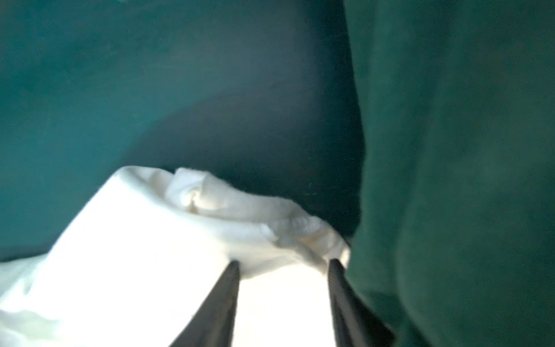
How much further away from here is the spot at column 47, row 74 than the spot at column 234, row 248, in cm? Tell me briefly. By about 2.3 cm.
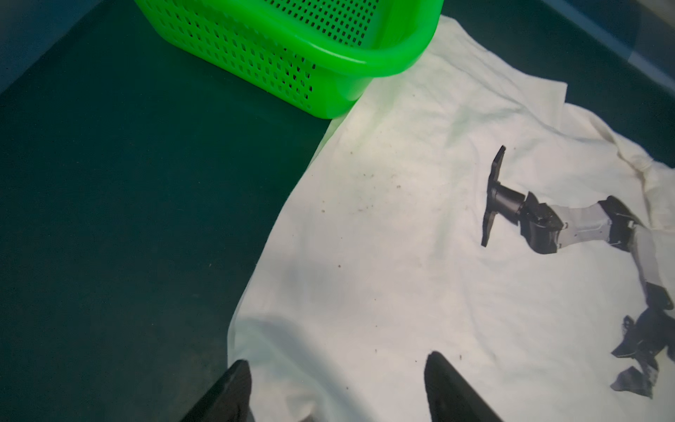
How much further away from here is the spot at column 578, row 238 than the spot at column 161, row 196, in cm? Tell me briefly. By about 8.4 cm.
